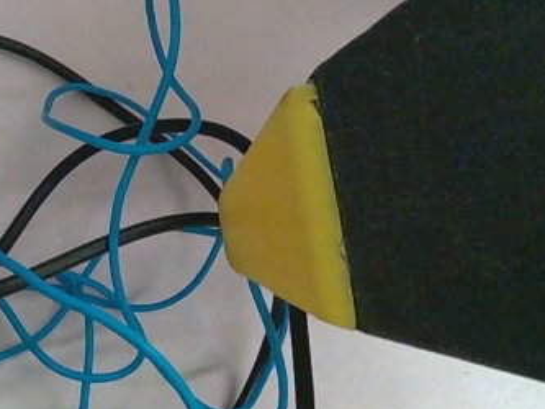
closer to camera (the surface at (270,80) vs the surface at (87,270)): The surface at (87,270)
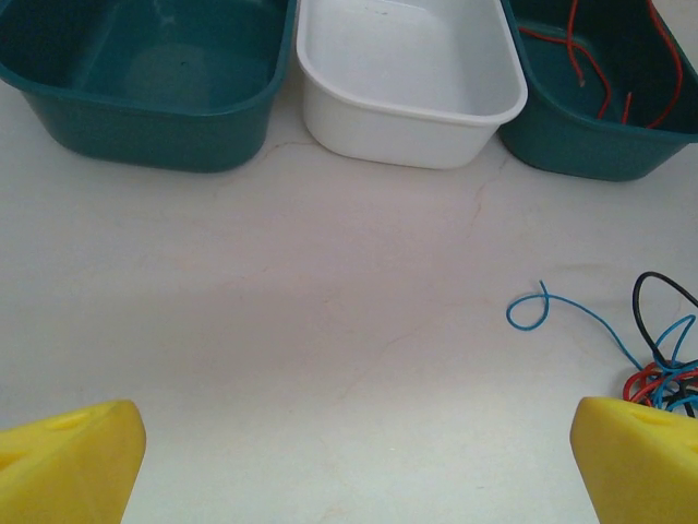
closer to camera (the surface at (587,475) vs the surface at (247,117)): The surface at (587,475)
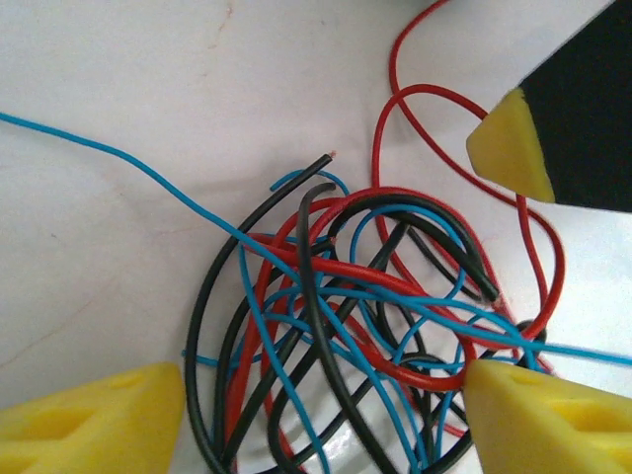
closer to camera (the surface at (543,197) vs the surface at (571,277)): The surface at (543,197)
